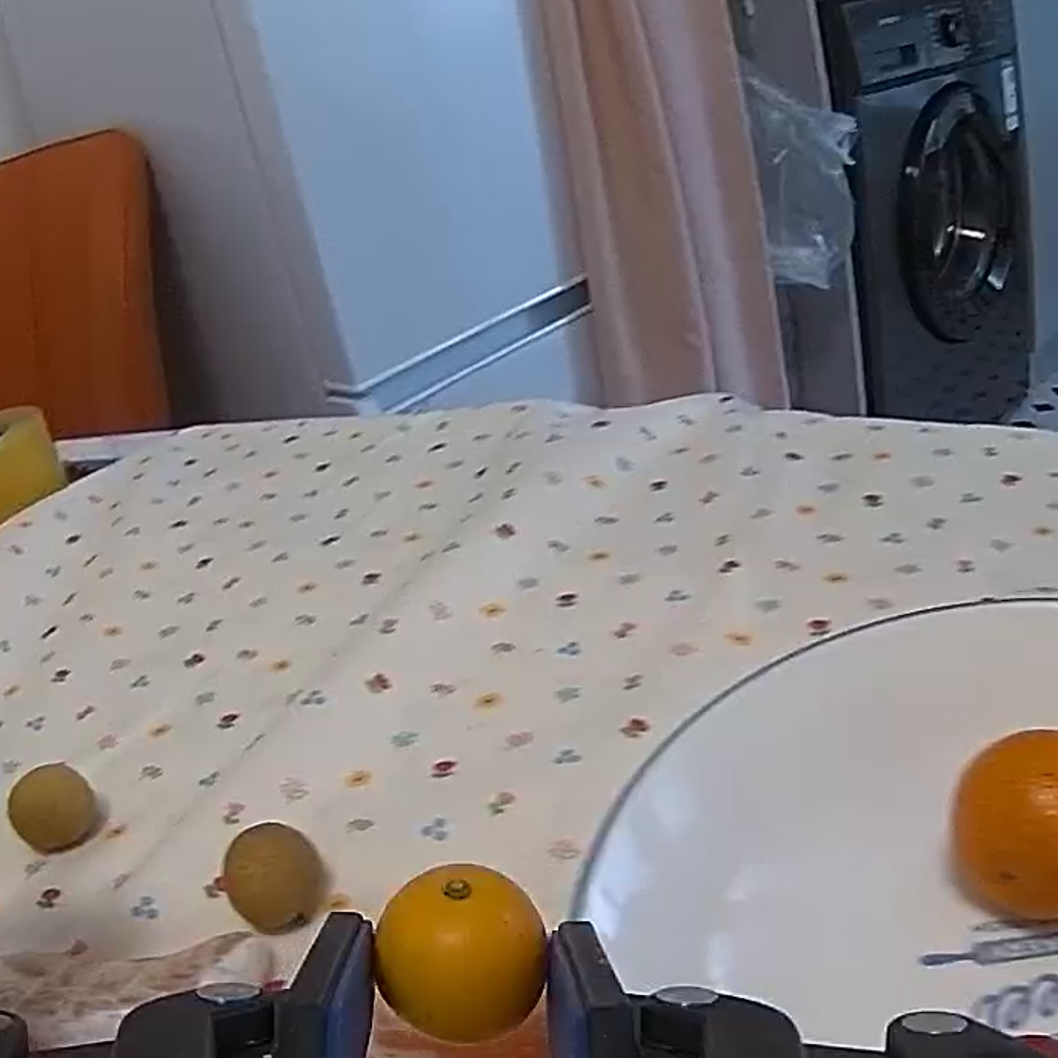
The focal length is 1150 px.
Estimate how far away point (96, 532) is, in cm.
51.9
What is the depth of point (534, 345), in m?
1.182
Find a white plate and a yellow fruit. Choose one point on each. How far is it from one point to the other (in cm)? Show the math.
White plate: at (772, 858), depth ≈ 25.2 cm
Yellow fruit: at (455, 934), depth ≈ 13.3 cm
Gap in the image plane ≈ 7.1 cm
Depth gap = 25.2 - 13.3 = 11.9 cm
Straight-line distance = √(gap in the image plane² + depth gap²) = √(7.1² + 11.9²) = 13.9 cm
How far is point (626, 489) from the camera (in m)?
0.449
